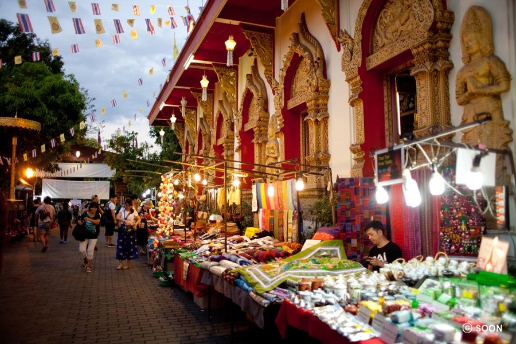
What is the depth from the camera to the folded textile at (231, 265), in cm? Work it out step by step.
Opposite edges: (219, 261), (240, 267)
Real span across the view ≈ 31.9 cm
Span in the image = √((240 − 219)² + (267 − 261)²) = 22 px
Focal length ≈ 380 px
Depth = focal length × real span / span in the image = 380 × 31.9 / 22 = 551.0 cm
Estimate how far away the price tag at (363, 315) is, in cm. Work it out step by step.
Opposite edges: (357, 311), (370, 317)
Real span across the view ≈ 11.5 cm
Span in the image = √((370 − 357)² + (317 − 311)²) = 14 px
Depth = focal length × real span / span in the image = 380 × 11.5 / 14 = 312.1 cm
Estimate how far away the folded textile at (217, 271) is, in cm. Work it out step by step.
Opposite edges: (210, 267), (223, 272)
Real span across the view ≈ 19.5 cm
Span in the image = √((223 − 210)² + (272 − 267)²) = 14 px
Depth = focal length × real span / span in the image = 380 × 19.5 / 14 = 529.3 cm
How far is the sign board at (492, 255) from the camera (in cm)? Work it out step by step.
Opposite edges: (496, 236), (496, 272)
Real span across the view ≈ 32.3 cm
Span in the image = 272 − 236 = 36 px
Depth = focal length × real span / span in the image = 380 × 32.3 / 36 = 340.9 cm
